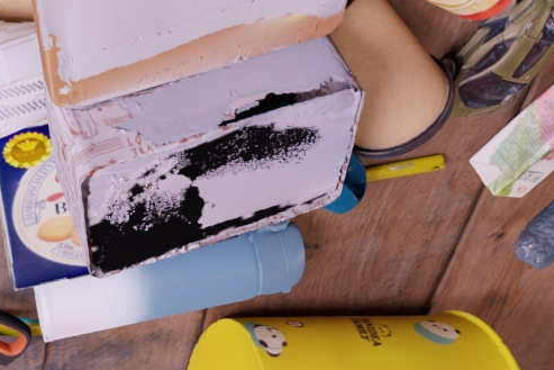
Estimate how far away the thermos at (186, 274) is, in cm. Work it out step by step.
Edge pixels: (36, 310), (305, 254)
True span parallel to the image plane: about 22.3 cm
Span in pixels = sqrt((305 - 36)^2 + (310 - 254)^2) = 275 px
Focal length: about 1030 px
Depth = focal length * true span / span in pixels = 1030 * 22.3 / 275 = 83.5 cm
